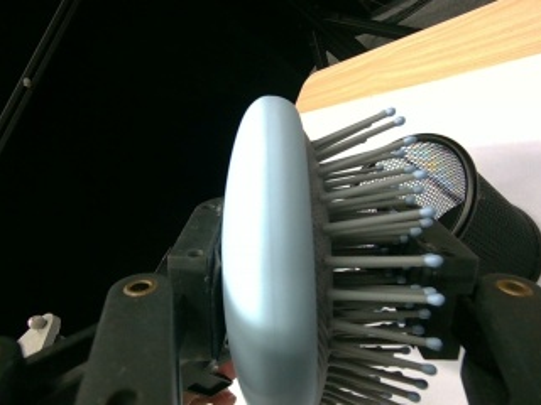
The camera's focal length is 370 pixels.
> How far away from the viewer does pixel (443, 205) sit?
~27.0 cm
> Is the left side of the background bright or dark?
The left side of the background is very dark.
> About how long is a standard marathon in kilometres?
A standard marathon is about 42.2 kilometres long.
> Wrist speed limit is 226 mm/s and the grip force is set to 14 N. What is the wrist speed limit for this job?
The wrist speed limit is 226 mm/s.
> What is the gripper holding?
The gripper is holding a hairbrush.
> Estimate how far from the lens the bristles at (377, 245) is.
~8.5 cm
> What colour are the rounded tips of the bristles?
The tips of the bristles are light blue.
